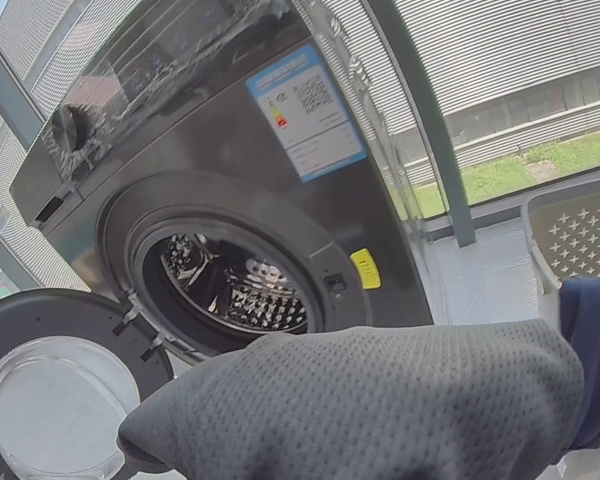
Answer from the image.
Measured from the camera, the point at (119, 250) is 46 centimeters away.
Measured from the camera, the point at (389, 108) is 93 centimeters away.
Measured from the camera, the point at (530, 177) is 99 centimeters away.
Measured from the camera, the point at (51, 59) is 103 centimeters away.
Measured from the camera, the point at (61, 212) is 42 centimeters away.
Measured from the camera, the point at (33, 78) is 109 centimeters away.
